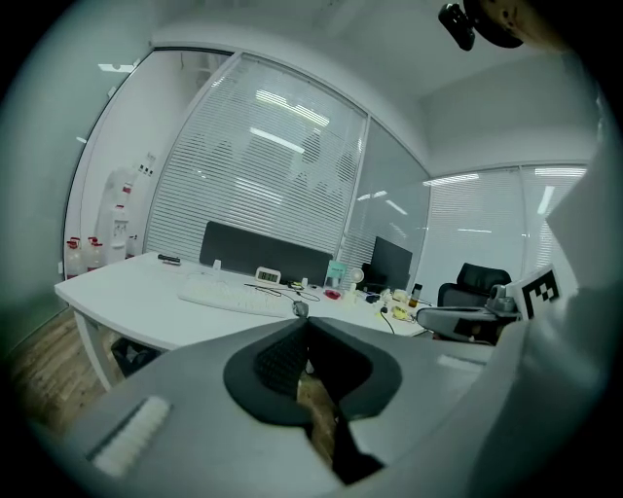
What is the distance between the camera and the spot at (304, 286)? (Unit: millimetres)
That's 928mm.
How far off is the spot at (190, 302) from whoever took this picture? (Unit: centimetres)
About 36.9cm from the camera.
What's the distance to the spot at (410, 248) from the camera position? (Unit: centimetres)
The depth is 148.3cm.
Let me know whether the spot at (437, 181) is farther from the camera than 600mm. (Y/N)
Y.
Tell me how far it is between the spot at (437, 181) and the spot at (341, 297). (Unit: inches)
About 83.4in apart.
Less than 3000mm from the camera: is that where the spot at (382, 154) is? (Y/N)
Y.
